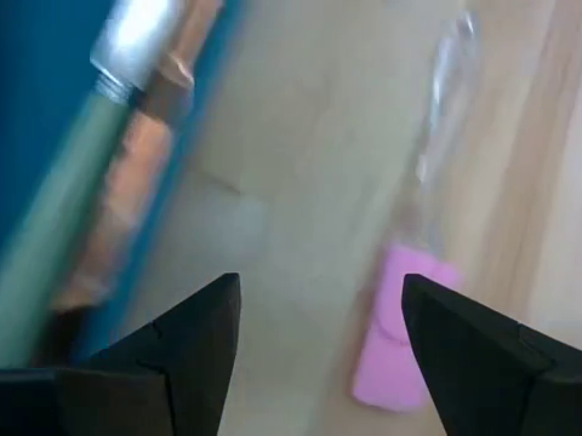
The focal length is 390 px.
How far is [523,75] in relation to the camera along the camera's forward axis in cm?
20.6

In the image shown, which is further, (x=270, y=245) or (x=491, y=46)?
(x=491, y=46)

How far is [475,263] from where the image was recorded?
0.587 feet

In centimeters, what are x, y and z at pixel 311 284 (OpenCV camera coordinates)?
(0.8, 2.7, 15.9)

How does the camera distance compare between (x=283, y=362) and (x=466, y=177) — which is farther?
(x=466, y=177)

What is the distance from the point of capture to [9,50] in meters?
0.14

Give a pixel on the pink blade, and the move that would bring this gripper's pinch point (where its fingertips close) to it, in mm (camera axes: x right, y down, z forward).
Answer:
(395, 351), offset (34, 35, 52)

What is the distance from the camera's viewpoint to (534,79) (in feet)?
0.68

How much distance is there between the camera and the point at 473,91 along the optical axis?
196 millimetres

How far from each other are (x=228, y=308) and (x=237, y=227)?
7.0 centimetres

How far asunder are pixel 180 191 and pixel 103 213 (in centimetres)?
2.8

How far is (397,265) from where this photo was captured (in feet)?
0.56

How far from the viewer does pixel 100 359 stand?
6.0 centimetres

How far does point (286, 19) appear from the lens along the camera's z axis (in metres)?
0.18

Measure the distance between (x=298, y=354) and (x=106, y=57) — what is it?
0.14 meters

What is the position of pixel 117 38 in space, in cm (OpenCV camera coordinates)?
(-6.8, -7.0, 15.2)

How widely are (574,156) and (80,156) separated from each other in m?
0.23

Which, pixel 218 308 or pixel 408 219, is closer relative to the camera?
pixel 218 308
